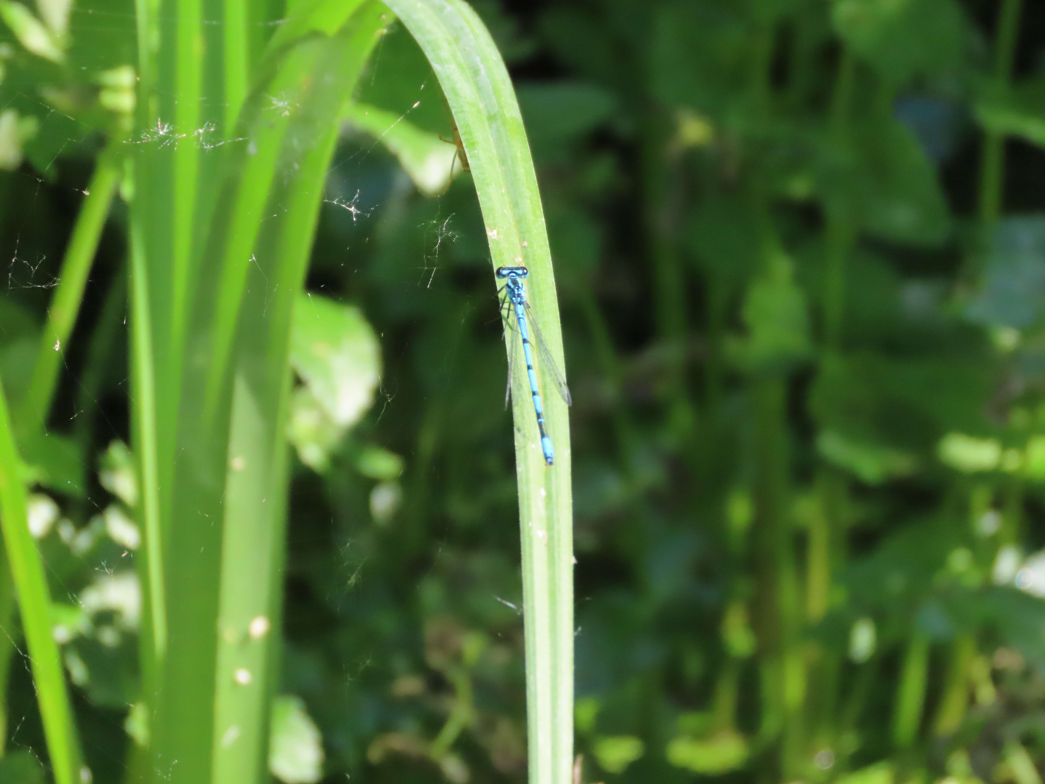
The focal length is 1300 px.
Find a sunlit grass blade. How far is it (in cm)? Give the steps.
Location: (69, 292)
Edge pixels: (25, 432), (113, 145)
Span in pixels = sqrt((113 - 25)**2 + (432 - 145)**2) = 300 px
Physical span ~ 5.5 cm
Distance = focal length * physical span / span in pixels = 1300 * 5.5 / 300 = 23.8 cm
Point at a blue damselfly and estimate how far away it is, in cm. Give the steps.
Location: (524, 331)
Edge pixels: (507, 267), (553, 461)
Span in pixels = sqrt((553 - 507)**2 + (461 - 267)**2) = 199 px
Physical span ~ 3.0 cm
Distance = focal length * physical span / span in pixels = 1300 * 3.0 / 199 = 19.6 cm
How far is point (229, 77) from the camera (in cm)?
20.1
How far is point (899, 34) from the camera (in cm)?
35.8
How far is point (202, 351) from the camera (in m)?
0.202
